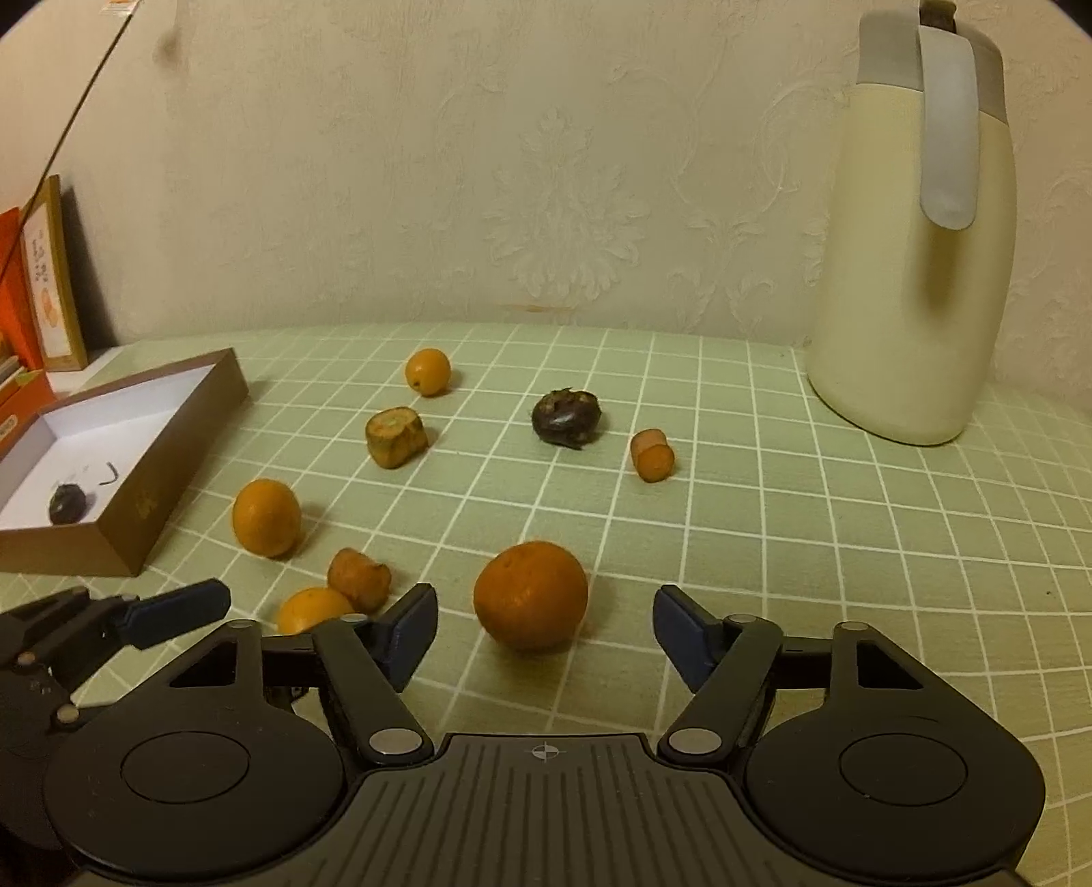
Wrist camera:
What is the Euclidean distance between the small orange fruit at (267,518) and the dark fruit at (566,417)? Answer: Around 16.8 cm.
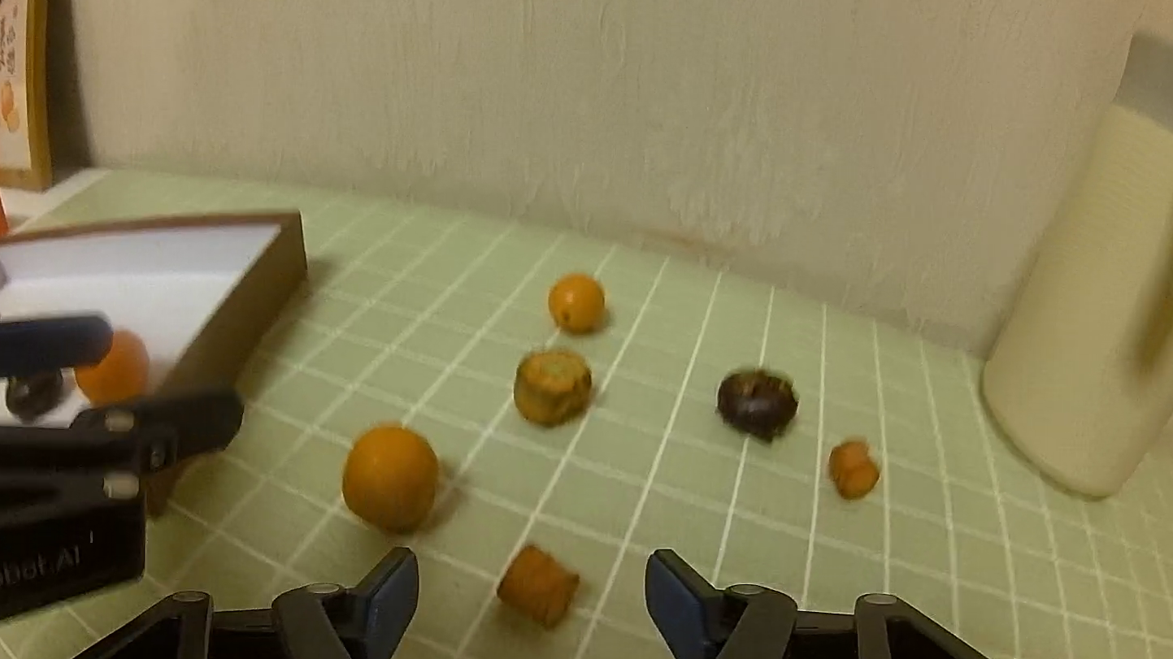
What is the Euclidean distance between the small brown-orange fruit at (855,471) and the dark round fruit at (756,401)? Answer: Around 5.8 cm.
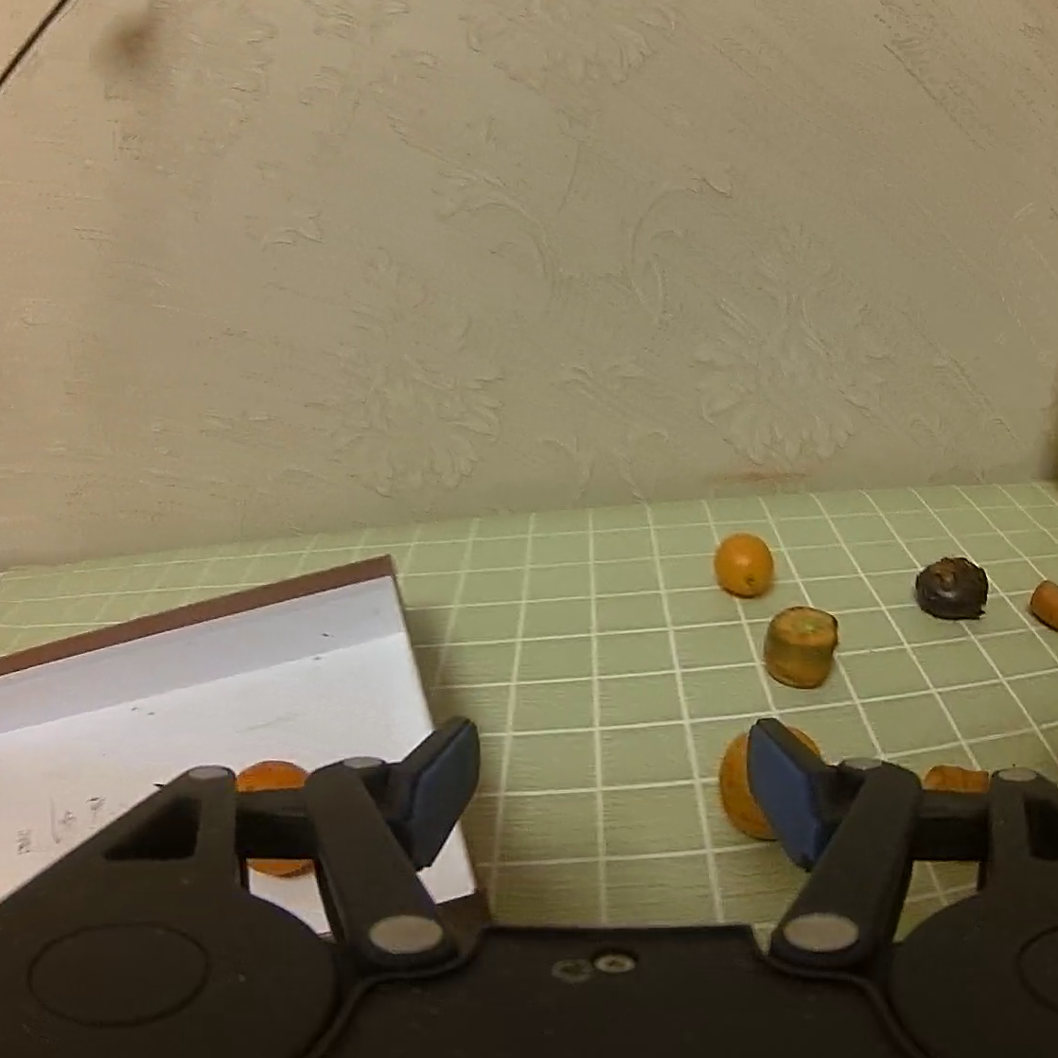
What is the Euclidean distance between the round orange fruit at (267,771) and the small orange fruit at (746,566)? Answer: Around 24.6 cm.
